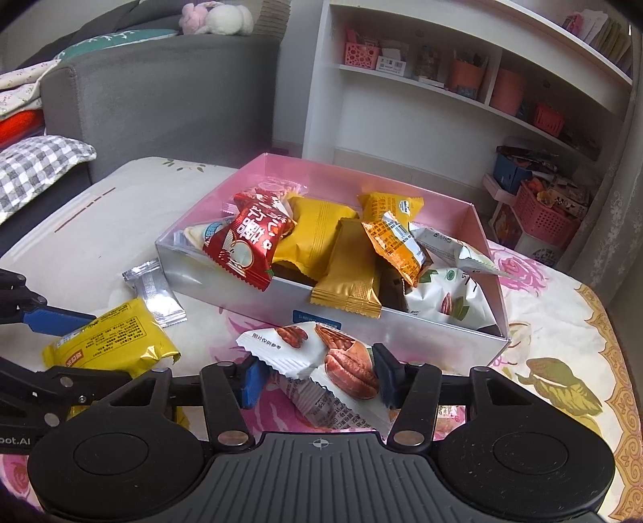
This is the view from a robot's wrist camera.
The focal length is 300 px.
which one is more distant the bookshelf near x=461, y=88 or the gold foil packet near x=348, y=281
the bookshelf
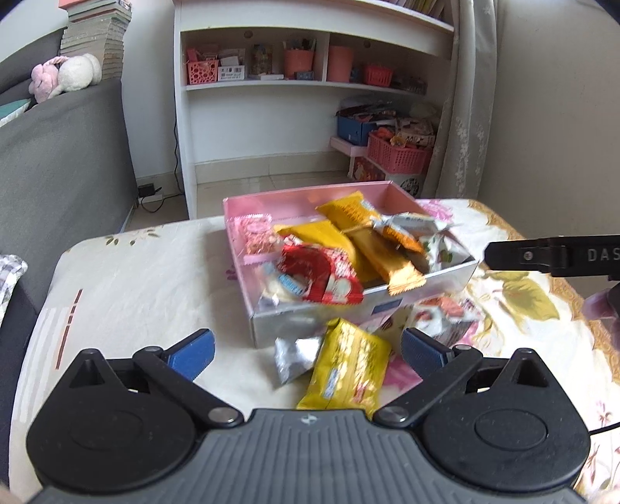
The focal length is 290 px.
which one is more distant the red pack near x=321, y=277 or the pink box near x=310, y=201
the pink box
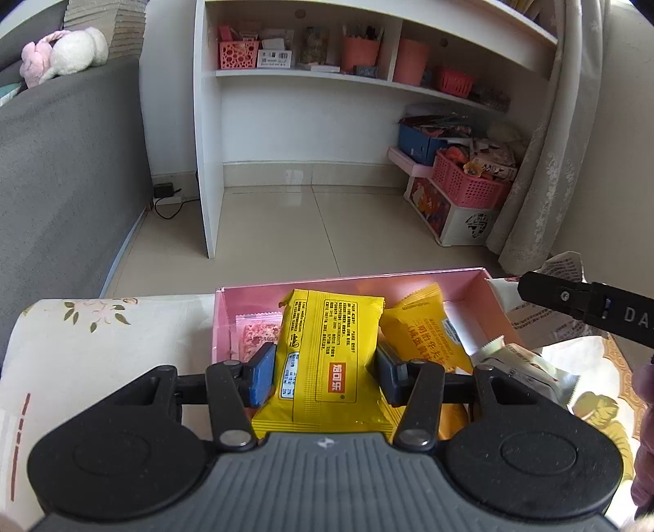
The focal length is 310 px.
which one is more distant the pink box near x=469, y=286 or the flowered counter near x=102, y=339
the pink box
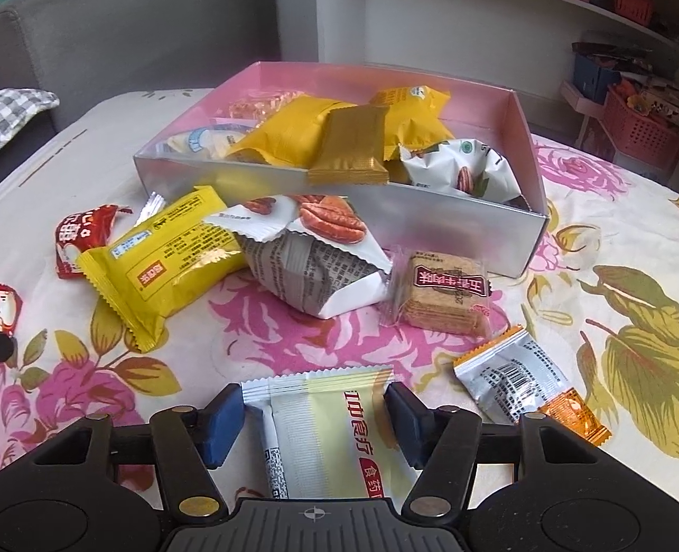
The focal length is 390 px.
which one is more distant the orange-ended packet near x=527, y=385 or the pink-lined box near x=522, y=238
the pink-lined box
